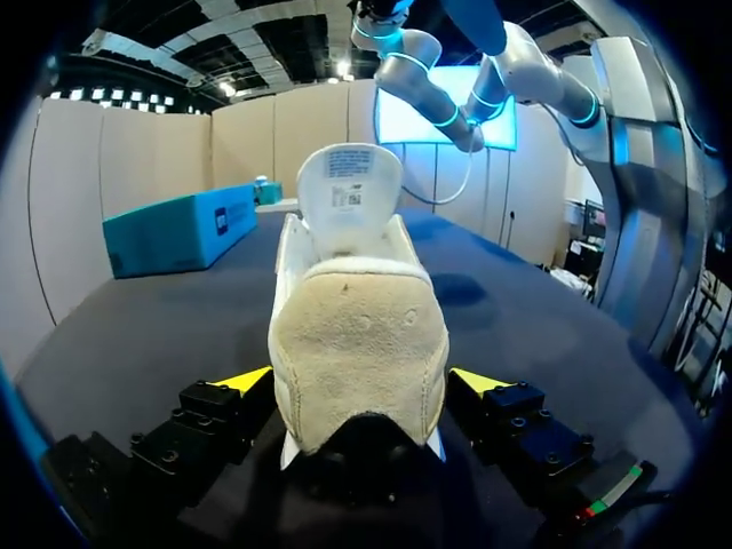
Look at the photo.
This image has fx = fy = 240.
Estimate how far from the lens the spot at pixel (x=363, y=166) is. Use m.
0.157 meters
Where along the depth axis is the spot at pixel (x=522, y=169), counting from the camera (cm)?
193.3 centimeters
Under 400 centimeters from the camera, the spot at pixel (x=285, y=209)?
yes
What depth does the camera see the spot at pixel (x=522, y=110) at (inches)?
64.8 inches
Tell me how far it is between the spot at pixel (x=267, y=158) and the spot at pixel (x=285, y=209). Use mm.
906 millimeters
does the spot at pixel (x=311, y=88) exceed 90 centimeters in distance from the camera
yes
